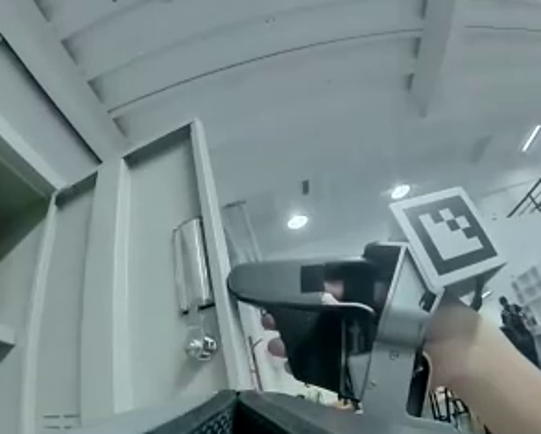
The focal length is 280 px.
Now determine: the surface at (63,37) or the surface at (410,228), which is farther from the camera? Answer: The surface at (63,37)
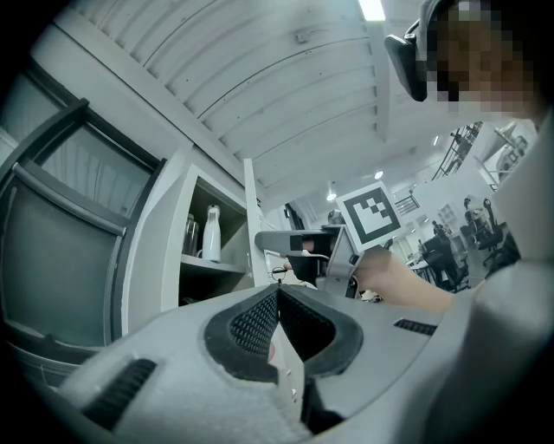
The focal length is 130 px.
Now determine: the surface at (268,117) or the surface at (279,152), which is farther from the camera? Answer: The surface at (279,152)
